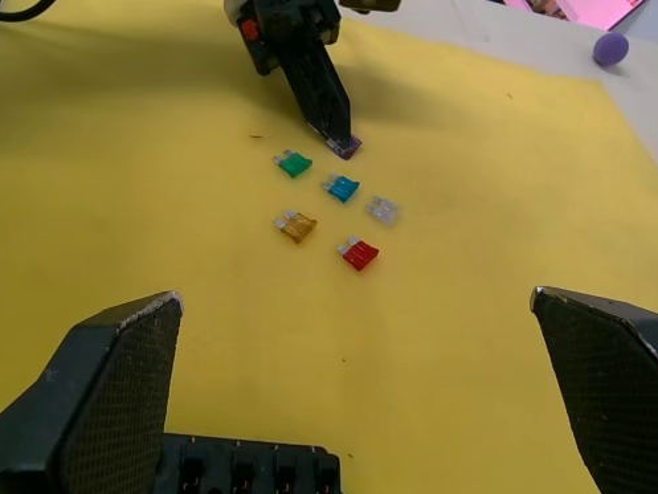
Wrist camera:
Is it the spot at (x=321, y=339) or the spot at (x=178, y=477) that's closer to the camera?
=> spot at (x=178, y=477)
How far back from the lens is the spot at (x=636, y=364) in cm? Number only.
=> 7.2
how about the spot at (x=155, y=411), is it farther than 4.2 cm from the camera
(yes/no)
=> yes
